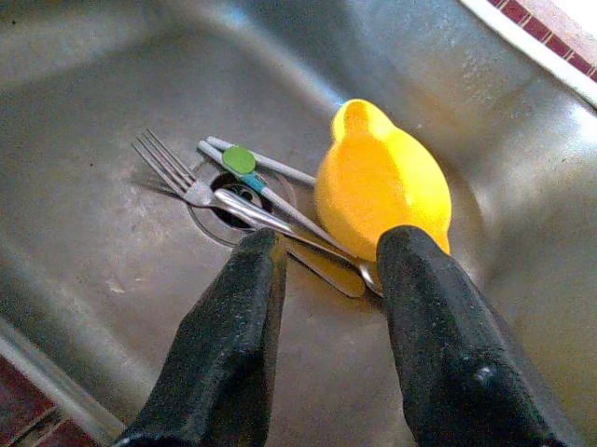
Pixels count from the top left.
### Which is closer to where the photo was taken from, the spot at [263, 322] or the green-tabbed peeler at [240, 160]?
The spot at [263, 322].

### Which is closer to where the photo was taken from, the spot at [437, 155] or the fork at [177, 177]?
The fork at [177, 177].

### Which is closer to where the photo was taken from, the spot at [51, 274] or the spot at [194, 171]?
The spot at [51, 274].

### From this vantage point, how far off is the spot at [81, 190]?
24.0 cm.

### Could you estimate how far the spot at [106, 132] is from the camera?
26.2 cm.

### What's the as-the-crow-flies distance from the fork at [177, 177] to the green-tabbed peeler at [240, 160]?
4.7 cm.

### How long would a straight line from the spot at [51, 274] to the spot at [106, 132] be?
10.5 cm.

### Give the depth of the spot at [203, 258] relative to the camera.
25.0 cm.

